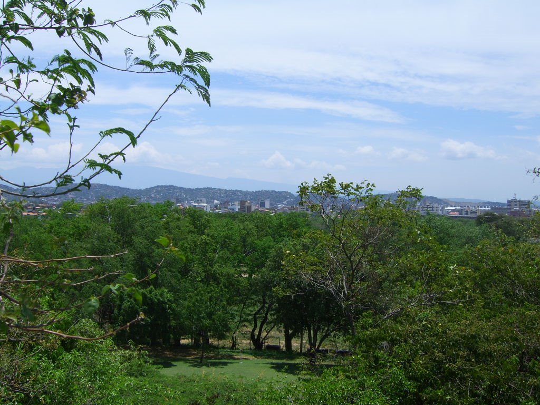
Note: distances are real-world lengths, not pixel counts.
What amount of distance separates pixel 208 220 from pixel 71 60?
88.9 feet

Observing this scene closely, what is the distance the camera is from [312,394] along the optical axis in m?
7.24

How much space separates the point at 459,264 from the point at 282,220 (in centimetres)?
1582

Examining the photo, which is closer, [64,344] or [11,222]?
[11,222]

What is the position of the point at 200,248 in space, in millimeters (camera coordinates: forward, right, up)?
(25609, -4027, -2629)

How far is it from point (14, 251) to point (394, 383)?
5961mm

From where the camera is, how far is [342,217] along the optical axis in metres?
12.2

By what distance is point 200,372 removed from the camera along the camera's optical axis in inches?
774

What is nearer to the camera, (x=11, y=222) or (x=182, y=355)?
(x=11, y=222)

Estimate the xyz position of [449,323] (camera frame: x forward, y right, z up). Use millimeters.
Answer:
(8102, 3264, -2207)

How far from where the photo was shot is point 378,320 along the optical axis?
9.97 metres

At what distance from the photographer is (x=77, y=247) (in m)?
22.3

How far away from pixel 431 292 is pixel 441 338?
4.09 metres

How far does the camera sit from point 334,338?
1878cm

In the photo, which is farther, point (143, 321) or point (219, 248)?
point (219, 248)

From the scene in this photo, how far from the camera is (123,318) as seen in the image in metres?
21.0

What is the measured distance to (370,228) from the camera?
11.6 meters

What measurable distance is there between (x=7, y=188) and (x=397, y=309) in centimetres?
953

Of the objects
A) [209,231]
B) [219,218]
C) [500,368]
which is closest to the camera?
[500,368]

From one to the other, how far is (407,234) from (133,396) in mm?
8642

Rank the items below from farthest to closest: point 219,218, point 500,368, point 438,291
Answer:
1. point 219,218
2. point 438,291
3. point 500,368

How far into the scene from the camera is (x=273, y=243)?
27.9 meters

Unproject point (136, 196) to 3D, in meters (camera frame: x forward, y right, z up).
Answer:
(33.88, -10.15, 0.42)
